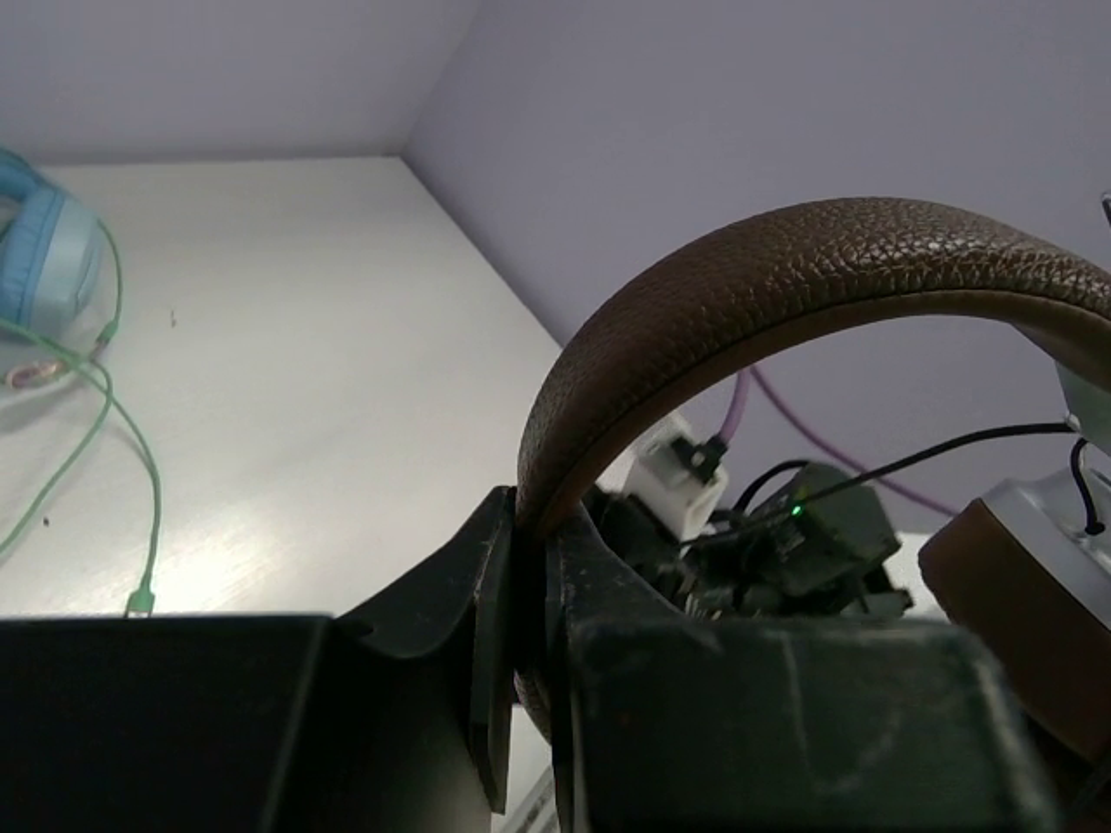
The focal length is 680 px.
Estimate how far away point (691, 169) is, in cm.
78.1
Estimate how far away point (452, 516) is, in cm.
65.6
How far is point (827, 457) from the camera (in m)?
0.81
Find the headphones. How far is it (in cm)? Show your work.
Location: (52, 243)
Opposite edges: (51, 184), (51, 337)
Apparent span = 337 - 184 = 153 px
Actual span: about 11.0 cm
Distance = focal length * actual span / apparent span = 680 * 11.0 / 153 = 48.9 cm
